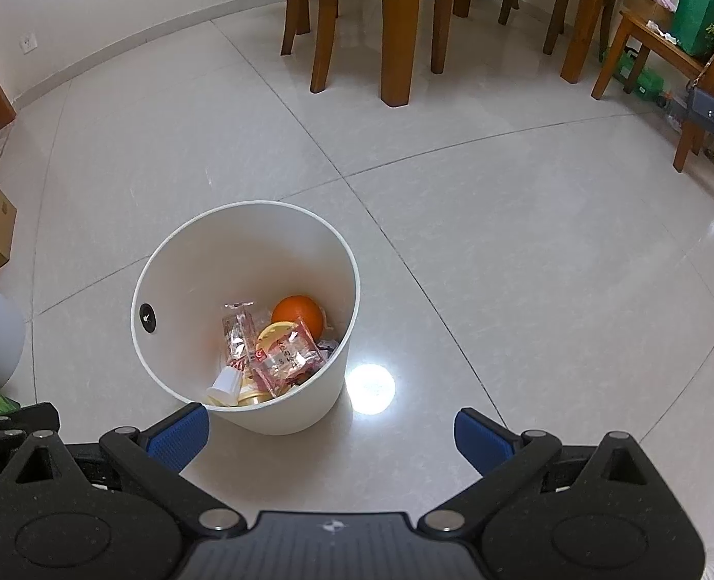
How far back from the lens is pixel (141, 70), in m? Approximately 1.163m
depth from camera for pixel (8, 361)
Use m. Approximately 0.528m
Pixel (143, 160) or pixel (453, 272), which one's closer? Pixel (453, 272)
Pixel (238, 304) closer than pixel (617, 94)? Yes
How far from the camera would you say pixel (410, 111) is, in m? Approximately 0.940m
